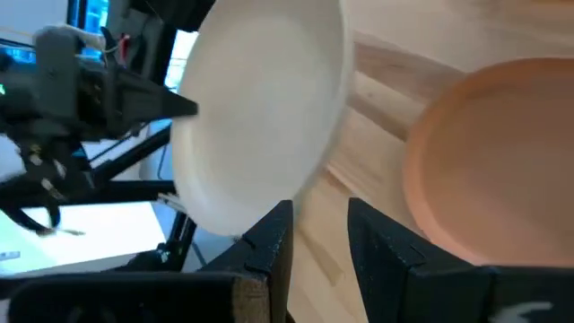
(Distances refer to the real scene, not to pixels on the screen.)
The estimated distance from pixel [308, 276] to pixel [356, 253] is 0.36 m.
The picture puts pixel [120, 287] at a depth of 0.03 m.
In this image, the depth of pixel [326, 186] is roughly 0.41 m.
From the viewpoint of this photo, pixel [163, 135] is 0.52 m away.
